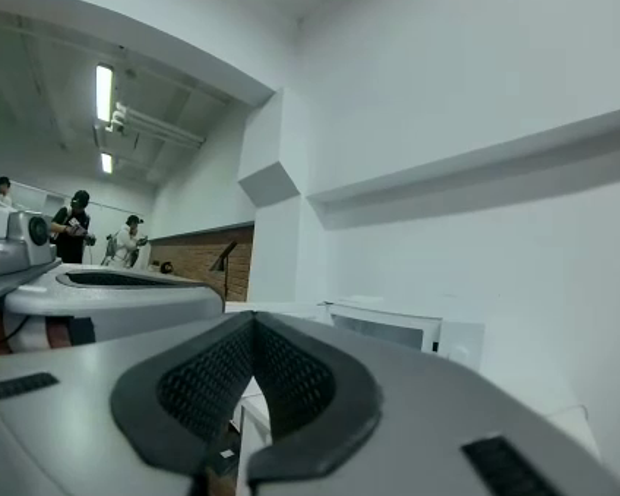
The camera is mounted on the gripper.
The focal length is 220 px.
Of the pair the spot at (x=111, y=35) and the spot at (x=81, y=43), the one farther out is the spot at (x=81, y=43).
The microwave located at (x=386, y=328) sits 2.0 feet from the camera.
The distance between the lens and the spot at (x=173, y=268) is 9.7 feet.
